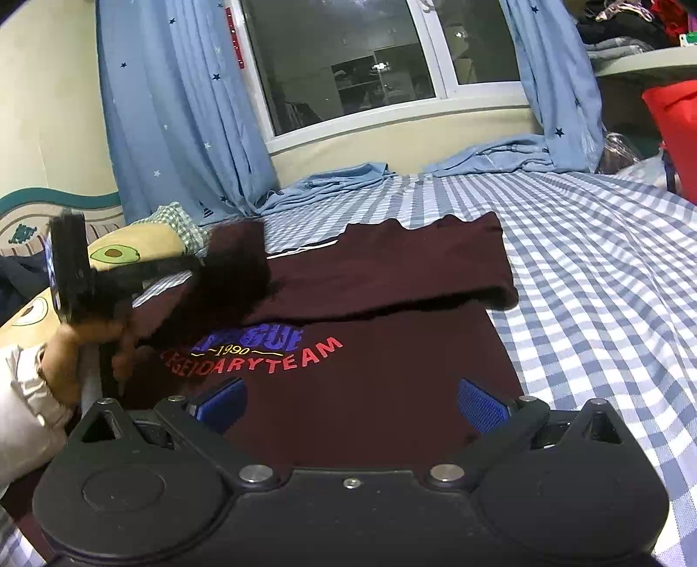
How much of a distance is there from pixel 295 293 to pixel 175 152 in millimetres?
1376

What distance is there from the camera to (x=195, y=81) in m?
1.011

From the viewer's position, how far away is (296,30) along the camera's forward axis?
1.121 metres

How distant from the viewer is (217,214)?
1.436m

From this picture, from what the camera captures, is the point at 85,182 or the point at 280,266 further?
the point at 85,182

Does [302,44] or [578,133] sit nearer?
[578,133]

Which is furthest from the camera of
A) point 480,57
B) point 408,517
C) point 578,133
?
point 480,57

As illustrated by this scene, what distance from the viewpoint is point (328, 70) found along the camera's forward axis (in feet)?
3.960

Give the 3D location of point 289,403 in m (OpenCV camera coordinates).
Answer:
(-0.051, 0.082, 0.246)

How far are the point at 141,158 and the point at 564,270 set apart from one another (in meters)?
1.842

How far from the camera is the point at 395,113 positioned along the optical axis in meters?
1.166

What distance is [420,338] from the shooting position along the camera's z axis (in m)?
0.280

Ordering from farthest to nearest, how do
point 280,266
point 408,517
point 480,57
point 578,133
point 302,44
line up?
point 302,44
point 480,57
point 578,133
point 280,266
point 408,517

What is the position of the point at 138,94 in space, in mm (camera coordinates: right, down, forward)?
(-1109, -1061, 1145)

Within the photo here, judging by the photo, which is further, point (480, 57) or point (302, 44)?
point (302, 44)

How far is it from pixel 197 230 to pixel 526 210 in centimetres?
99.4

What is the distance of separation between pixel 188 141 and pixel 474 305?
4.789 feet

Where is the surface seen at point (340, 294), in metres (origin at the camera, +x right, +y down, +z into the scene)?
(-0.015, -0.007, 0.390)

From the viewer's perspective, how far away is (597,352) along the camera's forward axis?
7.90 inches

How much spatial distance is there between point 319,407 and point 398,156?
1.235 meters

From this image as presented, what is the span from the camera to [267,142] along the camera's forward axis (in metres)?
1.298

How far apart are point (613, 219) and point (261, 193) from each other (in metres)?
1.227

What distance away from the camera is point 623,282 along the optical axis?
262 mm
